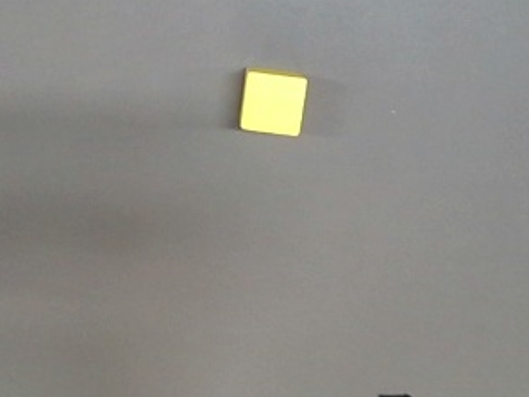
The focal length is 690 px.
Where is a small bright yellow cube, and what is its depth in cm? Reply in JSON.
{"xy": [274, 93], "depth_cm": 58.5}
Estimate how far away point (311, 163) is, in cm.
63.3
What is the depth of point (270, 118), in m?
0.589
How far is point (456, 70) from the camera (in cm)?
61.3
